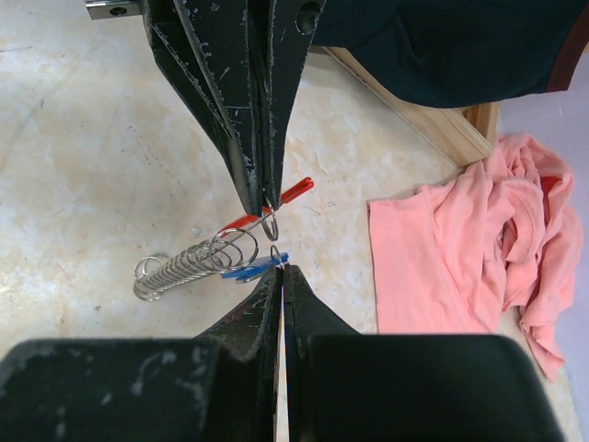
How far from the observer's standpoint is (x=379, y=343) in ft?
0.111

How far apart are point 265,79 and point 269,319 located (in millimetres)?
74

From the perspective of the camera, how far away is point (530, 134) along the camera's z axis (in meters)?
0.564

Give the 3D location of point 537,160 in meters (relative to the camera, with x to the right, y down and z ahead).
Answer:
(0.371, -0.097, 0.545)

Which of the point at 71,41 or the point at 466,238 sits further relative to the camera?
the point at 466,238

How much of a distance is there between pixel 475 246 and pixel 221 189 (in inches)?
12.73

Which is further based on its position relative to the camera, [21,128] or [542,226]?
[542,226]

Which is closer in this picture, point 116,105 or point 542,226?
point 116,105

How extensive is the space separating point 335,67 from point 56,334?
0.374 m

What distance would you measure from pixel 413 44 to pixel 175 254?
0.323m

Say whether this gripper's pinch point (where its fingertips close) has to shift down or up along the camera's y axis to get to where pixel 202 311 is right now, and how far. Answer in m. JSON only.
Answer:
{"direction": "down", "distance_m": 0.049}

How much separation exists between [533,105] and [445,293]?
36.0 cm

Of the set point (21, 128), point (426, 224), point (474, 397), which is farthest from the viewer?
point (426, 224)

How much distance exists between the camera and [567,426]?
531 millimetres

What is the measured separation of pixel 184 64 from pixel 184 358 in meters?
0.126

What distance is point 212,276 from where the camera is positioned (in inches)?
11.58

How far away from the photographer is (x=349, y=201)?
0.389 meters

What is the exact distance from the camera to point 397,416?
30 millimetres

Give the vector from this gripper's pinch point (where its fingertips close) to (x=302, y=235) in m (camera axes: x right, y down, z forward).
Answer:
(0.011, -0.009, 0.200)

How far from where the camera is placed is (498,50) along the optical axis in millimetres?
316

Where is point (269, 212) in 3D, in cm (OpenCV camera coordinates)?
(-1.1, -0.5, 15.7)

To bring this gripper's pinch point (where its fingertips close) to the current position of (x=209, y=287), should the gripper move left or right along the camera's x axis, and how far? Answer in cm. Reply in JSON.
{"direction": "left", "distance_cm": 6.5}

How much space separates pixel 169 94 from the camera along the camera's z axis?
305 mm

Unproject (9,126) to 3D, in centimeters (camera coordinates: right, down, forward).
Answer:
(-19.3, -6.6, 24.1)

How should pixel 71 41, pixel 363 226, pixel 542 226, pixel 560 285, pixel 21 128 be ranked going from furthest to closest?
pixel 560 285, pixel 542 226, pixel 363 226, pixel 71 41, pixel 21 128

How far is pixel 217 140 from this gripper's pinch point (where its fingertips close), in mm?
63

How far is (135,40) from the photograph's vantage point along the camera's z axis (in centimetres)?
29.9
